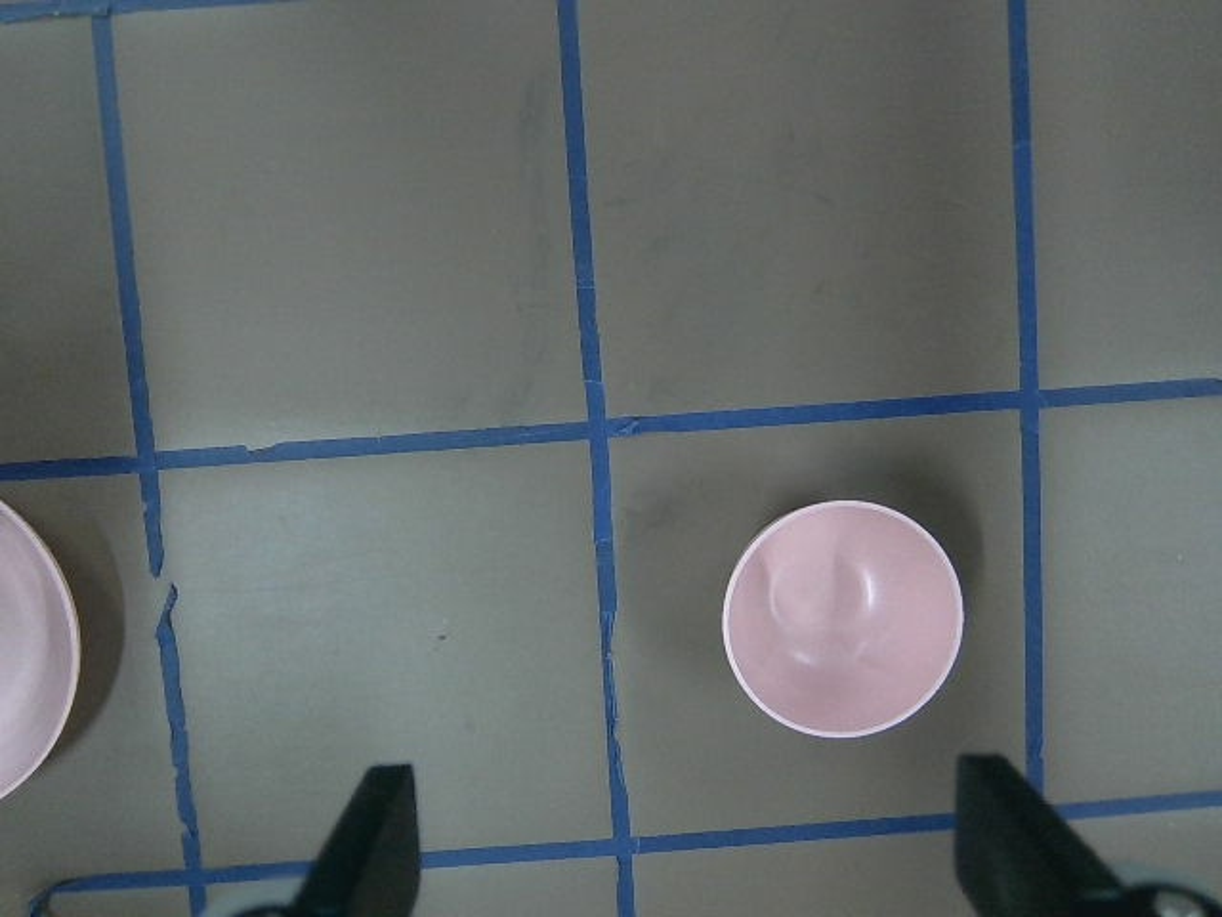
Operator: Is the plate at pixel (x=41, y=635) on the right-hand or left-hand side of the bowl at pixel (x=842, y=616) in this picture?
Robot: left
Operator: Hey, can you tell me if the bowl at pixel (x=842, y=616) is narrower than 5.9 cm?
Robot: no
